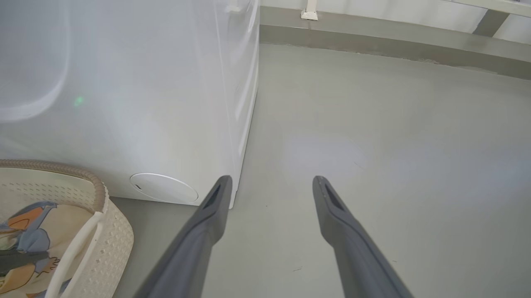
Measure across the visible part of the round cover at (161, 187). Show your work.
Real size ≈ 10.3 cm
Edge pixels: (131, 184), (197, 192)
Size in the image = sqrt((197 - 131)^2 + (192 - 184)^2) = 66 px
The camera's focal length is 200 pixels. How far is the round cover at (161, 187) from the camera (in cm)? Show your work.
Distance = focal length * real size / size in the image = 200 * 10.3 / 66 = 31.2 cm
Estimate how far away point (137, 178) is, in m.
0.294
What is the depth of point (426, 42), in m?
0.777
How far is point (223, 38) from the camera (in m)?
0.174
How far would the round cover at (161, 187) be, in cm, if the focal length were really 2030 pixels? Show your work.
Distance = focal length * real size / size in the image = 2030 * 10.3 / 66 = 316.8 cm
